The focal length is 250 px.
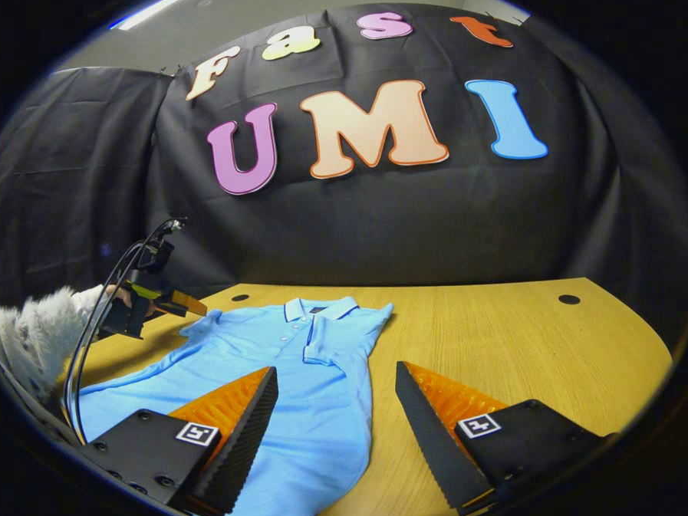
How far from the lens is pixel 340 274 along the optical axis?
27.98 inches

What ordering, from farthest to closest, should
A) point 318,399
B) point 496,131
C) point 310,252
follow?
point 310,252 > point 496,131 > point 318,399

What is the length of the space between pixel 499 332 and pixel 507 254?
0.304m

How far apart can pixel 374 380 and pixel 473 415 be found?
0.237 metres

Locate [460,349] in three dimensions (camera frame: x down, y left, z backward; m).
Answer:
(0.156, -0.179, -0.320)

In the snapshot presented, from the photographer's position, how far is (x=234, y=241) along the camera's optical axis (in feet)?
2.566

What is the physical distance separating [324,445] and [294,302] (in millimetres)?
422

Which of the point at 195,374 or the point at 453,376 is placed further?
the point at 195,374

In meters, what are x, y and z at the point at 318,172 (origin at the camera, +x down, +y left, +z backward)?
(-0.264, 0.067, -0.632)

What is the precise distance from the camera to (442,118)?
0.505m

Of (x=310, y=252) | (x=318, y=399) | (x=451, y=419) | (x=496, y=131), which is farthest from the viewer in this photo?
(x=310, y=252)

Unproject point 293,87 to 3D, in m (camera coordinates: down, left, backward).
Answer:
(-0.616, 0.152, -0.587)

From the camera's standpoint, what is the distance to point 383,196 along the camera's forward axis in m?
0.606

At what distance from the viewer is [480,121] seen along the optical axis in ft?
1.550

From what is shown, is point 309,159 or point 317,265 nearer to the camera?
point 309,159

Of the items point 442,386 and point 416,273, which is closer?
point 442,386

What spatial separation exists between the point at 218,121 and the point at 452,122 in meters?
0.763

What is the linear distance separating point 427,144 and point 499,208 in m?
0.258

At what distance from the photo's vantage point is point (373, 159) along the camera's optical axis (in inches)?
23.09

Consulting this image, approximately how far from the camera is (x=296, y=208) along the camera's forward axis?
2.245 feet

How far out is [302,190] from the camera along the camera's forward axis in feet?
2.172

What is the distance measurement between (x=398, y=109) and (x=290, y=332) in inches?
26.30

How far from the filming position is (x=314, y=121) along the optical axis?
59.7 centimetres
